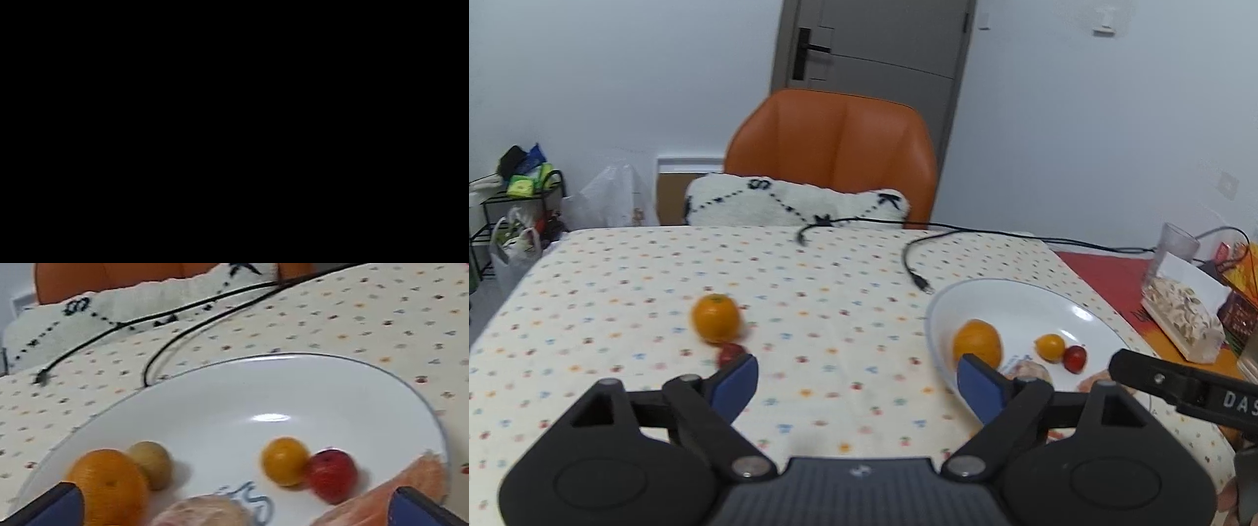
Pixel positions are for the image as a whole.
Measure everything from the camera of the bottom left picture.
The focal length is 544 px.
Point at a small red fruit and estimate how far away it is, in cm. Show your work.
Pixel: (333, 474)
Opposite edges: (323, 501), (340, 450)
Span in the image = √((340 - 323)² + (501 - 450)²) = 54 px
Physical span ≈ 2.4 cm
Distance from the camera = focal length · physical span / span in the image = 544 · 2.4 / 54 = 24.2 cm
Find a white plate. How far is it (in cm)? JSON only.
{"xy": [364, 391], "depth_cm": 26.7}
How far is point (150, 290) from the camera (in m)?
0.793
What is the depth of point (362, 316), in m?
0.412
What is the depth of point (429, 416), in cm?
22.3
